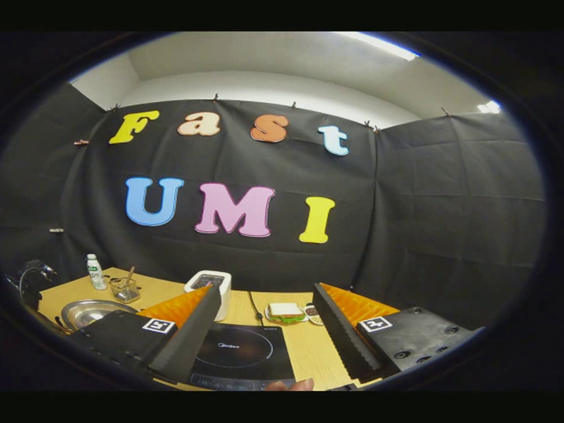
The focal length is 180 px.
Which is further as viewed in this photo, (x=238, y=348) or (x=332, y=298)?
(x=238, y=348)

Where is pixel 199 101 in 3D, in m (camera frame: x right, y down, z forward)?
(-0.480, -0.804, 0.783)

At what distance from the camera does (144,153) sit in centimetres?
71.3

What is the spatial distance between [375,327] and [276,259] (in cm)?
77.3

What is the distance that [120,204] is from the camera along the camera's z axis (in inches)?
26.14

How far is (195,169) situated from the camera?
2.512 ft

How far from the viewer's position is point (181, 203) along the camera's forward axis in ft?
2.437

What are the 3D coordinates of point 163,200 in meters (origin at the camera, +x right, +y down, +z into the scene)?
(-0.580, -0.078, 0.729)

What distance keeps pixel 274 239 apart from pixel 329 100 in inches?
43.06

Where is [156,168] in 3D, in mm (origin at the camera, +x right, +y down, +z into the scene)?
(-647, -279, 729)

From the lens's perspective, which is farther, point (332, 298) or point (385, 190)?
point (385, 190)

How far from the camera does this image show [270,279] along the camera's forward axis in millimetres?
797

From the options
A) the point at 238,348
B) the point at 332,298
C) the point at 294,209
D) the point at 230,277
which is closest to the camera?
the point at 332,298

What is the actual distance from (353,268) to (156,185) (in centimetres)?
116.8

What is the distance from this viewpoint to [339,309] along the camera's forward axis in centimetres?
9.1

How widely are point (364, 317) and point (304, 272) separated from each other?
79.9 centimetres

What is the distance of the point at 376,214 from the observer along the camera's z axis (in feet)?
2.856

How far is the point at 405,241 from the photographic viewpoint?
68.7cm

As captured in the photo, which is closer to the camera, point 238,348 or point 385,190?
point 238,348

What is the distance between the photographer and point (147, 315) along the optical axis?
0.062 m

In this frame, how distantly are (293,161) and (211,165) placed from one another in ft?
1.302

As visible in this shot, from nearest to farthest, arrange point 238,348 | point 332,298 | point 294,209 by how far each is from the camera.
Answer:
point 332,298 → point 238,348 → point 294,209

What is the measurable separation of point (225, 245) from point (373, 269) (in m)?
0.779
